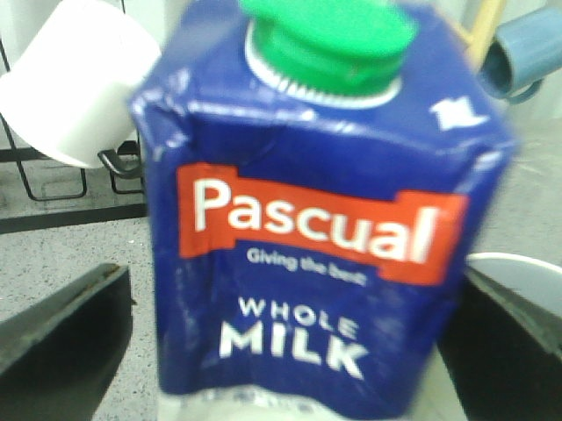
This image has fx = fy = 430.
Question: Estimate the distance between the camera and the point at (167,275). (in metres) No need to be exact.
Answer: ~0.09 m.

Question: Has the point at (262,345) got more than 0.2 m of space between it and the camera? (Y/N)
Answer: N.

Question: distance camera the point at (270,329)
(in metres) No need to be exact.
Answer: ~0.09 m.

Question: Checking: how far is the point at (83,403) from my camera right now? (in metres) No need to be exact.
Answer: ~0.08 m.

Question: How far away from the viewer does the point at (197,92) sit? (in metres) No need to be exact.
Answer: ~0.08 m.

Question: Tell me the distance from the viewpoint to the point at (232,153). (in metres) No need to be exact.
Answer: ~0.07 m.

